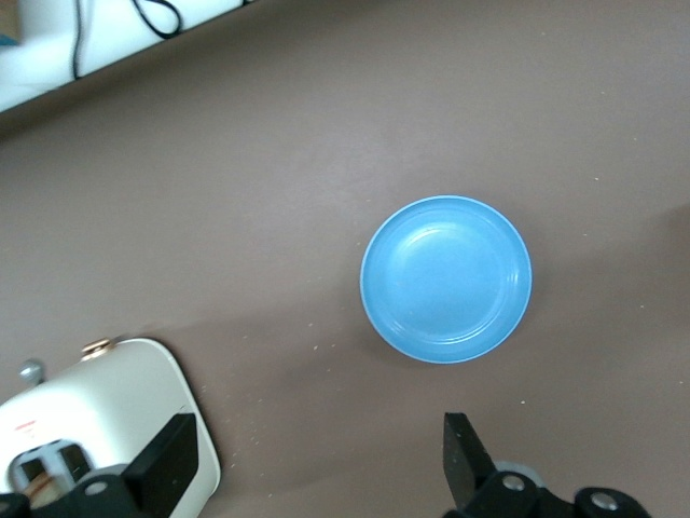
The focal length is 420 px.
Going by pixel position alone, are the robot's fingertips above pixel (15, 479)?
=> Yes.
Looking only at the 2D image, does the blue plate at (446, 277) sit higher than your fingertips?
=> Yes.
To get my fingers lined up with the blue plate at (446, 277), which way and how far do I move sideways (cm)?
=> Measured sideways from the fingers, the position of the blue plate at (446, 277) is 13 centimeters to the right.
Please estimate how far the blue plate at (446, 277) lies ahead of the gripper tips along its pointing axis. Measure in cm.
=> Depth-wise, along the approach, the blue plate at (446, 277) lies in front of the fingers by 34 centimeters.
